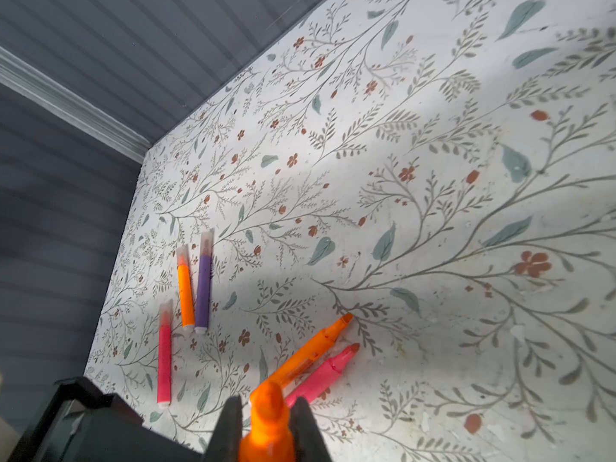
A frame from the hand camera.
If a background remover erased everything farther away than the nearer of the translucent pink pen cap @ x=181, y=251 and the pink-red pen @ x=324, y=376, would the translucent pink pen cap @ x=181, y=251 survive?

no

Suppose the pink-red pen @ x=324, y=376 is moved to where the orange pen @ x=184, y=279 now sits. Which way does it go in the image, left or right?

left

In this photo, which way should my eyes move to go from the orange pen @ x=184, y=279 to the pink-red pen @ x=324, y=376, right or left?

right

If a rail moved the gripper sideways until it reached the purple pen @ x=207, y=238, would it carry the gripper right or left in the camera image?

left

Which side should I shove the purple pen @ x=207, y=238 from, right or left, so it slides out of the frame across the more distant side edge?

left

